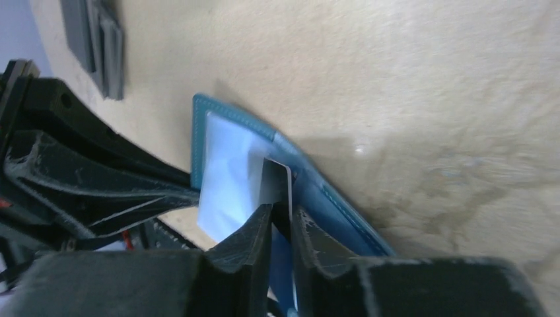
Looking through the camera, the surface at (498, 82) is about 8.7 cm away.
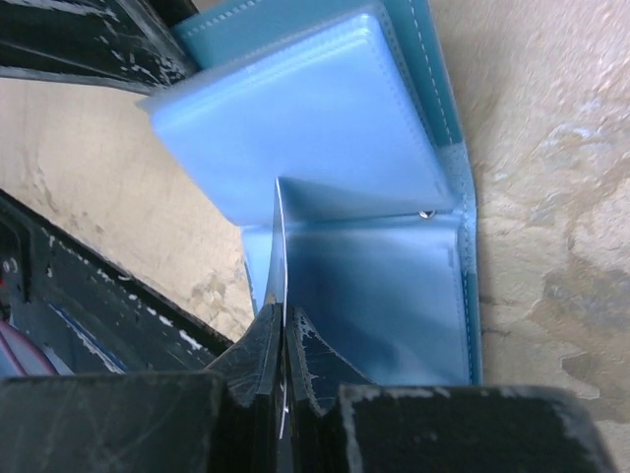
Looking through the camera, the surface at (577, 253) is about 12.3 cm away.
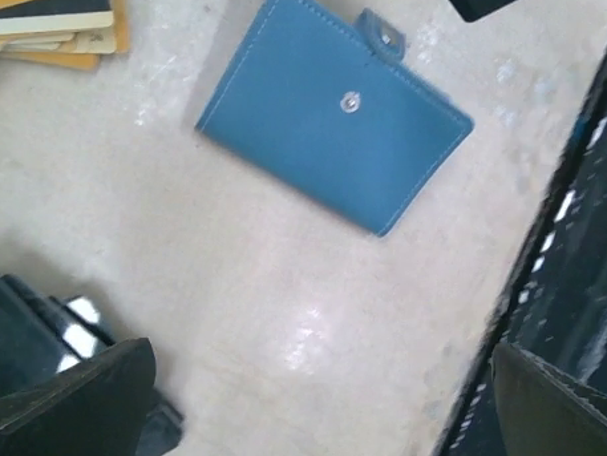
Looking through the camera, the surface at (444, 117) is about 25.4 cm away.
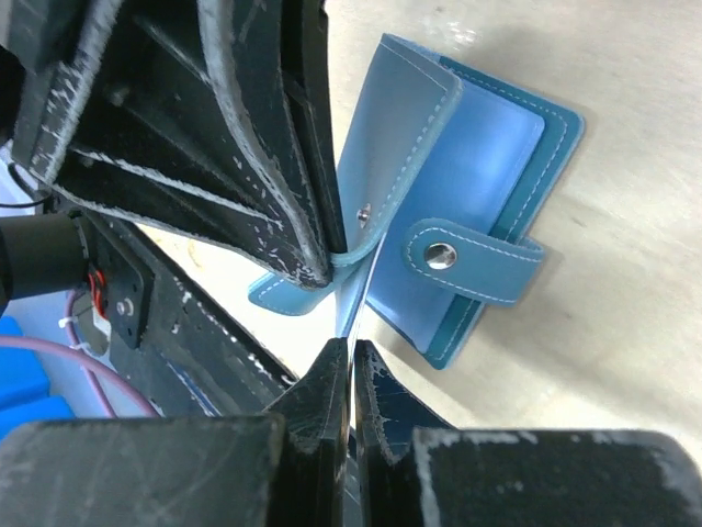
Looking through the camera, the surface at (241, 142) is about 9.1 cm away.
